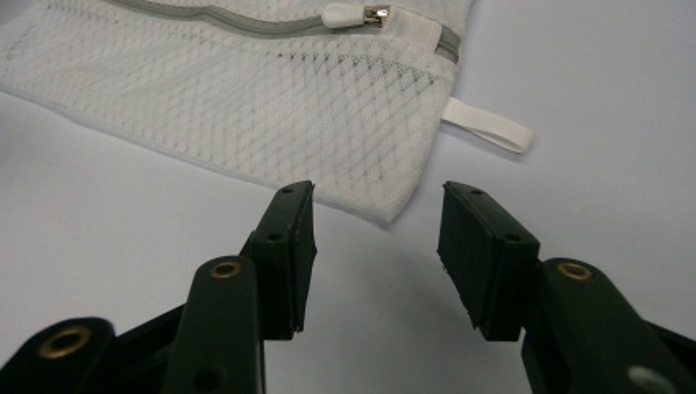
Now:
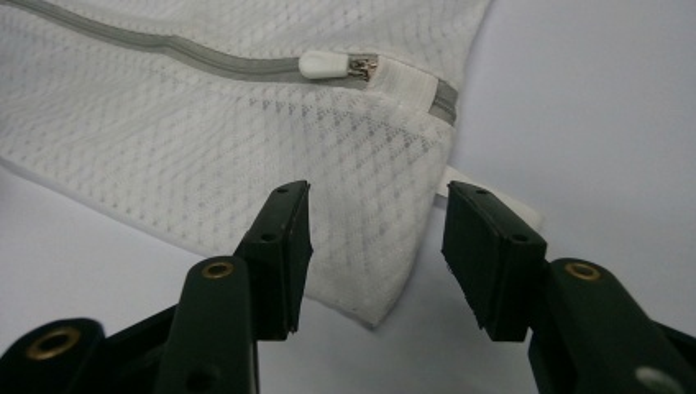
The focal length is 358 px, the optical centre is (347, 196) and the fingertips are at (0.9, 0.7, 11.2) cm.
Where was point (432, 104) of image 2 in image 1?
[437, 46]
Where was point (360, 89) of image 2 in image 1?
[374, 34]
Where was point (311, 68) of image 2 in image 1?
[331, 17]
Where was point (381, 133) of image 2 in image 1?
[393, 71]
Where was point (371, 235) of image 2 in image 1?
[384, 151]
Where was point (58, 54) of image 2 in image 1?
[110, 27]
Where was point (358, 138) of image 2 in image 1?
[373, 76]
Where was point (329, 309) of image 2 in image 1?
[347, 215]
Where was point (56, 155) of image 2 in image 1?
[113, 104]
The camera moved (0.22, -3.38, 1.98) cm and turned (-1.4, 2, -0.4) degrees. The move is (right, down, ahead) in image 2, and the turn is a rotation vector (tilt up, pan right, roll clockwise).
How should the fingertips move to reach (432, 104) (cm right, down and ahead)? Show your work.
In image 1: (437, 46)
Lens distortion: small
With the camera's turn undone = (437, 46) rotated by (1.4, -2, 0.4) degrees = (426, 37)
Shift in y = 37 − 104 = -67 px
Pixels from centre = 37 − 196 = -159 px
Depth = (focal length × move down − pixels from centre × move ahead) / shift = (358 × (-3.38) − (-159) × 1.98) / (-67) = (-1210.04 − (-314.82)) / (-67) = -895.22 / (-67) = 13.4 cm
Right of the camera = (x − centre x) × depth / focal length = (432 − 347) × 13.4 / 358 = 3.2 cm
Down from the camera = (y − centre y) × depth / focal length = (104 − 196) × 13.4 / 358 = -3.4 cm
From the fingertips = (right, down, depth) − fingertips = (3.2, -3.4, 13.4) − (0.9, 0.7, 11.2) = (2.3, -4.1, 2.2) cm
Between the fingers? no
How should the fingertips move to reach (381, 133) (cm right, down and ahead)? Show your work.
In image 1: (393, 71)
Lens distortion: small
With the camera's turn undone = (393, 71) rotated by (1.4, -2, 0.4) degrees = (382, 62)
Shift in y = 62 − 133 = -71 px
Pixels from centre = 62 − 196 = -134 px
Depth = (focal length × move down − pixels from centre × move ahead) / shift = (358 × (-3.38) − (-134) × 1.98) / (-71) = (-1210.04 − (-265.32)) / (-71) = -944.72 / (-71) = 13.3 cm
Right of the camera = (x − centre x) × depth / focal length = (381 − 347) × 13.3 / 358 = 1.3 cm
Down from the camera = (y − centre y) × depth / focal length = (133 − 196) × 13.3 / 358 = -2.3 cm
From the fingertips = (right, down, depth) − fingertips = (1.3, -2.3, 13.3) − (0.9, 0.7, 11.2) = (0.4, -3.0, 2.1) cm
Between the fingers? no
